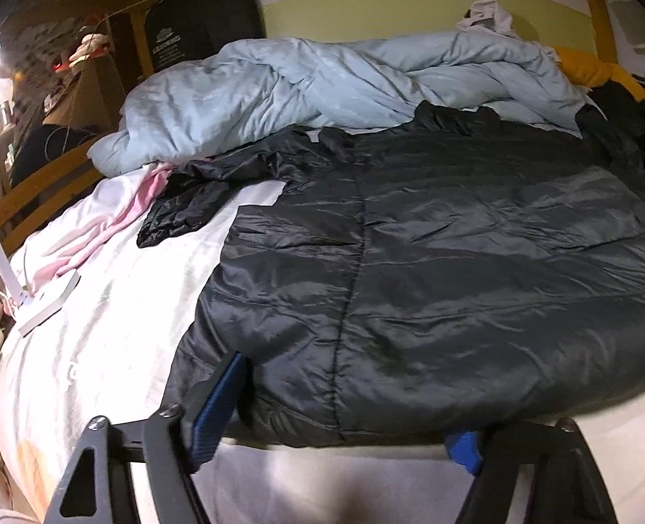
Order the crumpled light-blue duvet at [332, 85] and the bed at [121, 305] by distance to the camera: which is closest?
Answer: The bed
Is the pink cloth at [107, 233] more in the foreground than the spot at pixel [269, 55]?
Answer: Yes
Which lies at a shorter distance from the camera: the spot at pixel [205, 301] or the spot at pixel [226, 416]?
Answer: The spot at pixel [226, 416]
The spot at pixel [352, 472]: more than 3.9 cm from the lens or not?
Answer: Yes
